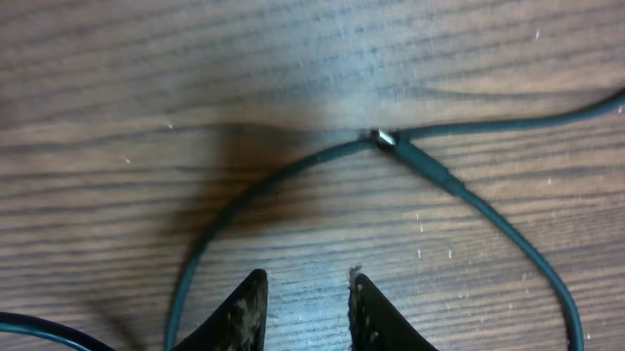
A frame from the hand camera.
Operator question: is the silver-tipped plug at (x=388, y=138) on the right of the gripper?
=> Yep
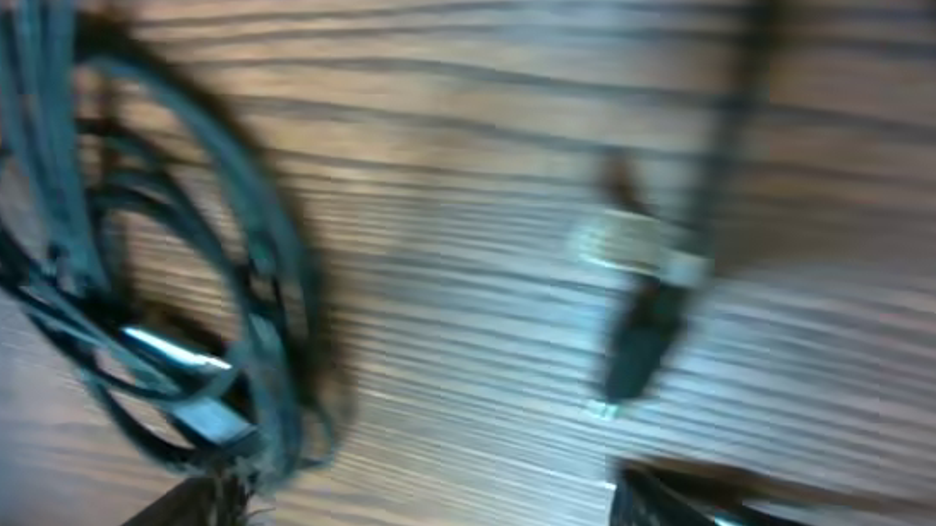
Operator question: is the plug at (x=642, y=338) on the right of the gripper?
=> Yep
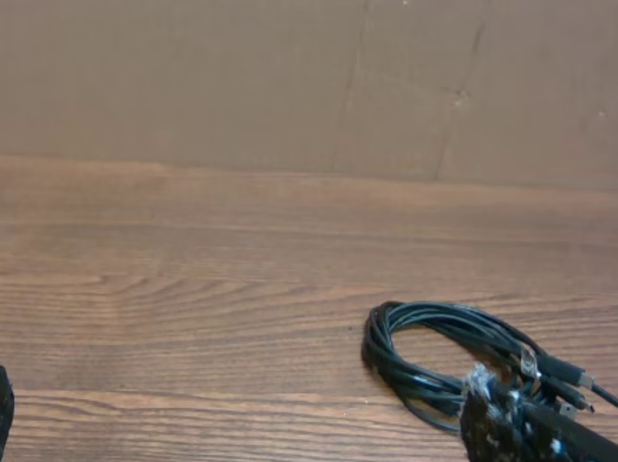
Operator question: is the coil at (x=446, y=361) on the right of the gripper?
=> Yep
